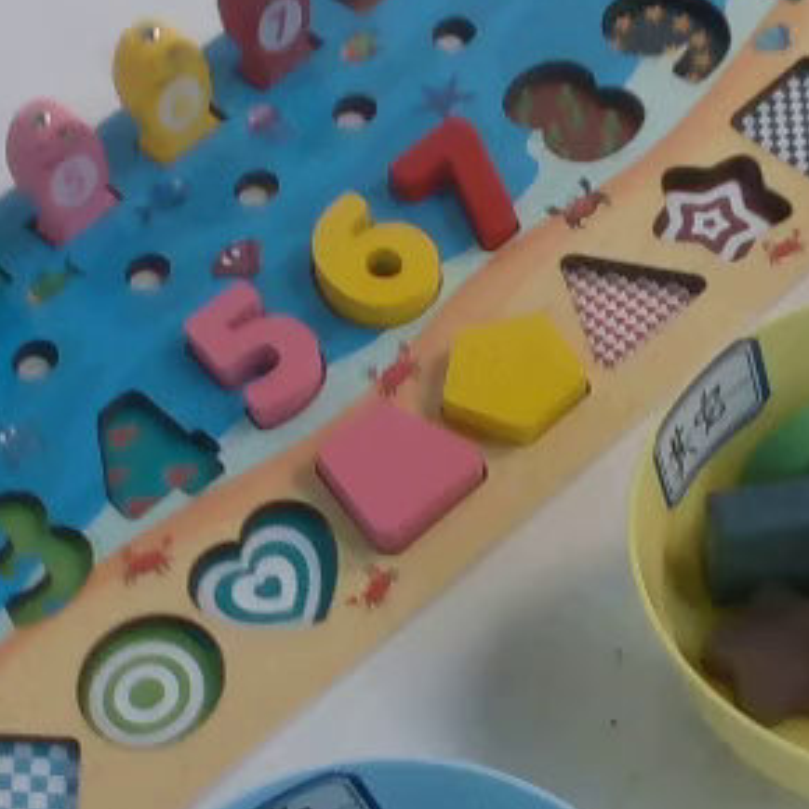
The distance between the camera and the yellow pentagon near x=517, y=377 comes out to 16 in.
